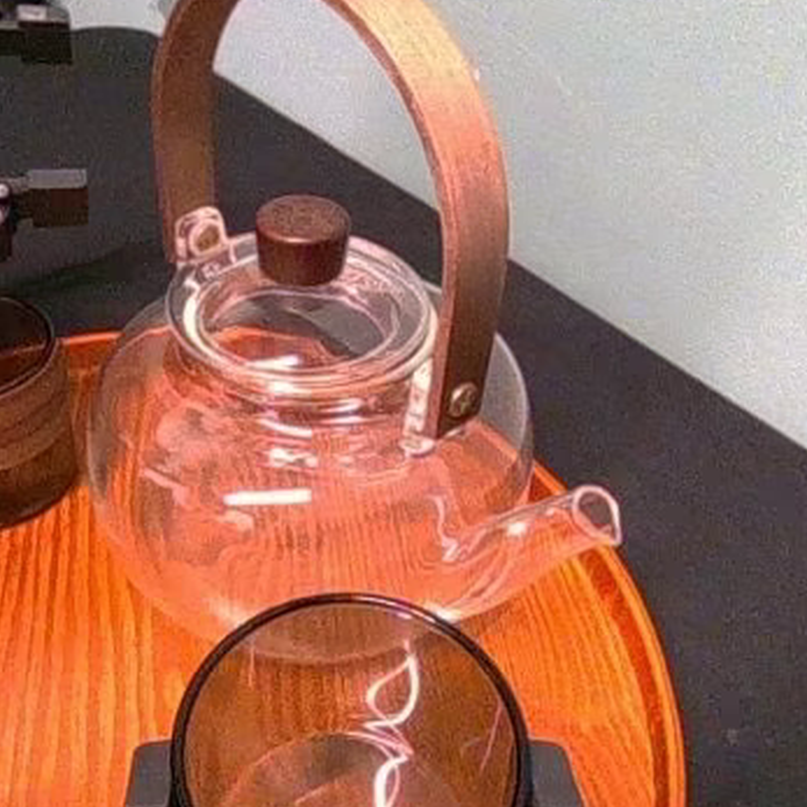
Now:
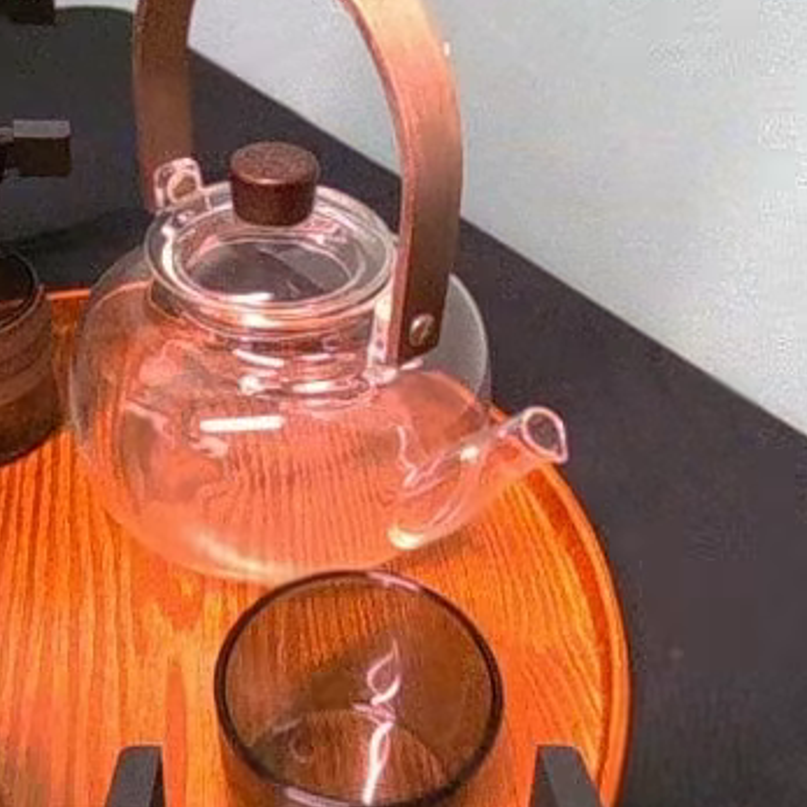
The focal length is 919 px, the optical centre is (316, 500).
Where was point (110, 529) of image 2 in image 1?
[131, 596]
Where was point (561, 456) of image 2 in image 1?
[615, 538]
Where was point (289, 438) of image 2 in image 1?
[319, 508]
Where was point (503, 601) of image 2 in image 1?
[546, 674]
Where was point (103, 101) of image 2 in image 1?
[123, 127]
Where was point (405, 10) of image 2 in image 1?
[446, 64]
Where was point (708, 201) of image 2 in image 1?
[757, 237]
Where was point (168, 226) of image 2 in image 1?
[191, 279]
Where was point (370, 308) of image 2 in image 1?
[407, 374]
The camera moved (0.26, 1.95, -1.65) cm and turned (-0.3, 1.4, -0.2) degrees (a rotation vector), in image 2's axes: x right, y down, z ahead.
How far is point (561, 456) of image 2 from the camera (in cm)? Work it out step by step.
Match in image 1: (615, 538)
Lens distortion: small
Corrected for the turn = (615, 538) rotated by (0.3, -1.4, 0.2) degrees = (590, 534)
Disparity in y = 534 − 456 = 78 px
Pixels from centre = 534 − 500 = 34 px
Depth = (focal length × move down − pixels from centre × move ahead) ÷ disparity = (919 × 1.95 − 34 × (-1.65)) ÷ 78 = (1792.05 − (-56.1)) ÷ 78 = 1848.15 ÷ 78 = 23.7 cm
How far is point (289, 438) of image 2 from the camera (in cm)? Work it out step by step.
Match in image 1: (319, 508)
Lens distortion: small
Corrected for the turn = (319, 508) rotated by (0.3, -1.4, 0.2) degrees = (297, 503)
Disparity in y = 503 − 438 = 65 px
Pixels from centre = 503 − 500 = 3 px
Depth = (focal length × move down − pixels from centre × move ahead) ÷ disparity = (919 × 1.95 − 3 × (-1.65)) ÷ 65 = (1792.05 − (-4.95)) ÷ 65 = 1797 ÷ 65 = 27.6 cm
